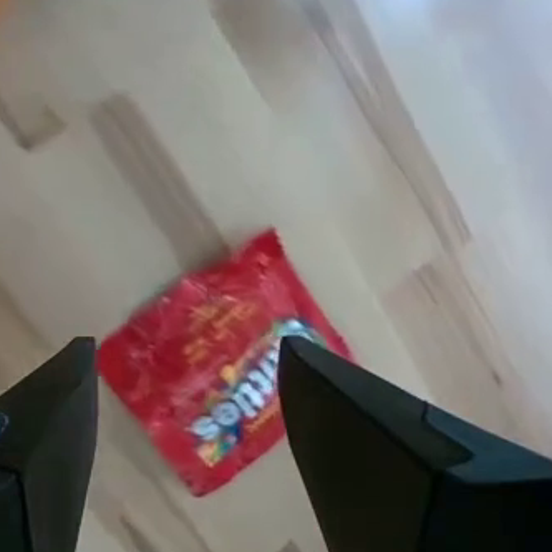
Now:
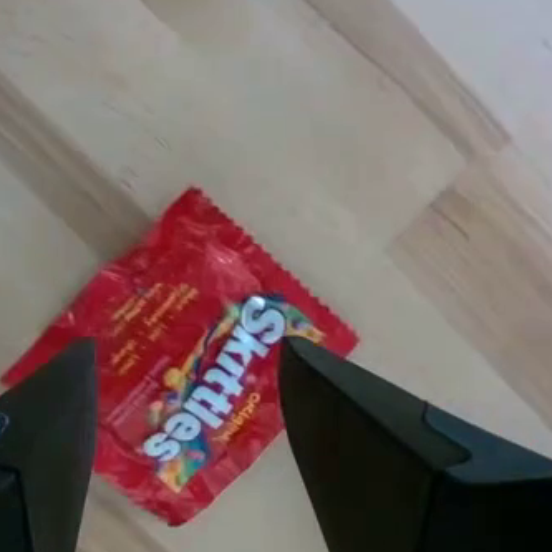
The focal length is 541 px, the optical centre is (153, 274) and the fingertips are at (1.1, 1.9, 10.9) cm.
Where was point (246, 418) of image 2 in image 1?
[271, 413]
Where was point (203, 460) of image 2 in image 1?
[234, 443]
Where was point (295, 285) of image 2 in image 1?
[320, 316]
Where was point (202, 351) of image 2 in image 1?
[250, 355]
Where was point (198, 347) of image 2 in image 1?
[248, 351]
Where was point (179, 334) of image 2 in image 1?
[237, 338]
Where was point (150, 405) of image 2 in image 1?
[206, 392]
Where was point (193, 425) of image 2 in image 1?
[234, 413]
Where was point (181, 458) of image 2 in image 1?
[218, 439]
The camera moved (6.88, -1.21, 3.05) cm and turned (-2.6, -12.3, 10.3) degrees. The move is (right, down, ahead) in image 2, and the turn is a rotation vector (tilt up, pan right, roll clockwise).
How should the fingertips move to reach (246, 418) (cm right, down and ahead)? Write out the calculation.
In image 1: (271, 413)
Lens distortion: small
Corrected for the turn = (271, 413) rotated by (2.6, 12.3, -10.3) degrees = (421, 361)
Disparity in x = 421 - 246 = 175 px
Pixels from centre = 421 - 153 = 268 px
Depth = (focal length * move right - pixels from centre * move ahead) / disparity = (541 * 6.88 - 268 * 3.05) / 175 = (3722.08 - 817.4) / 175 = 2904.68 / 175 = 16.6 cm
Right of the camera = (x - centre x) * depth / focal length = (246 - 153) * 16.6 / 541 = 2.9 cm
Down from the camera = (y - centre y) * depth / focal length = (418 - 274) * 16.6 / 541 = 4.4 cm
From the fingertips = (right, down, depth) - fingertips = (2.9, 4.4, 16.6) - (1.1, 1.9, 10.9) = (1.8, 2.5, 5.7) cm
If I closed now, would that point be between the fingertips? no
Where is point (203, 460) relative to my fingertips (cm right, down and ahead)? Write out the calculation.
In image 1: (234, 443)
Lens distortion: small
Corrected for the turn = (234, 443) rotated by (2.6, 12.3, -10.3) degrees = (385, 398)
Disparity in x = 385 - 203 = 182 px
Pixels from centre = 385 - 153 = 232 px
Depth = (focal length * move right - pixels from centre * move ahead) / disparity = (541 * 6.88 - 232 * 3.05) / 182 = (3722.08 - 707.6) / 182 = 3014.48 / 182 = 16.6 cm
Right of the camera = (x - centre x) * depth / focal length = (203 - 153) * 16.6 / 541 = 1.5 cm
Down from the camera = (y - centre y) * depth / focal length = (460 - 274) * 16.6 / 541 = 5.7 cm
From the fingertips = (right, down, depth) - fingertips = (1.5, 5.7, 16.6) - (1.1, 1.9, 10.9) = (0.4, 3.8, 5.7) cm
If I closed now, would that point be between the fingertips? no
